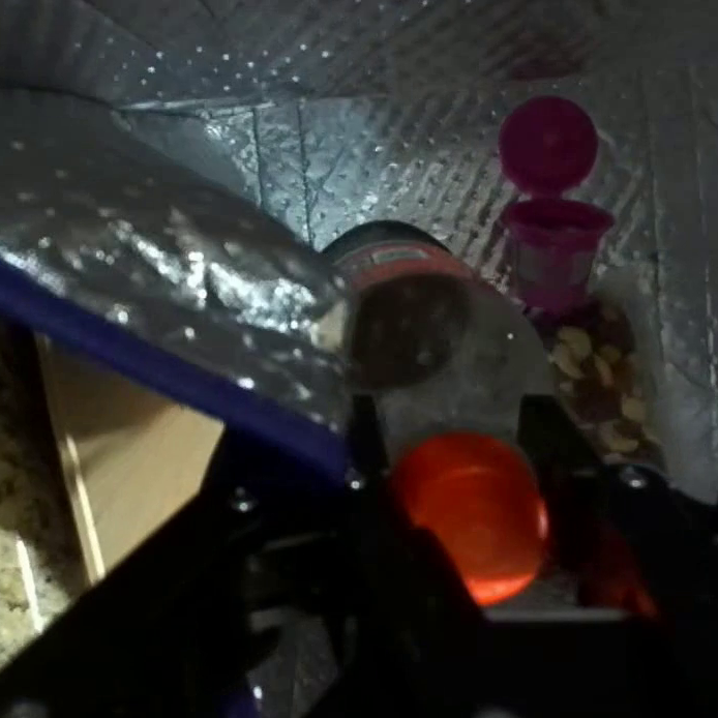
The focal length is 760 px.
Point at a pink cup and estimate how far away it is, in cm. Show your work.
Position in the image: (557, 229)
Edge pixels: (552, 198), (577, 308)
Span in pixels = √((577 - 552)² + (308 - 198)²) = 113 px
True span ≈ 6.1 cm
Depth = focal length · true span / span in pixels = 760 · 6.1 / 113 = 41.0 cm
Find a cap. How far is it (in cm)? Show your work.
Position in the image: (460, 479)
Edge pixels: (428, 440), (536, 575)
Span in pixels = √((536 - 428)² + (575 - 440)²) = 173 px
True span ≈ 3.1 cm
Depth = focal length · true span / span in pixels = 760 · 3.1 / 173 = 13.6 cm
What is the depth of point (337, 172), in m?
0.413
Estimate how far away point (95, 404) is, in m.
0.246
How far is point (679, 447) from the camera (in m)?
0.406
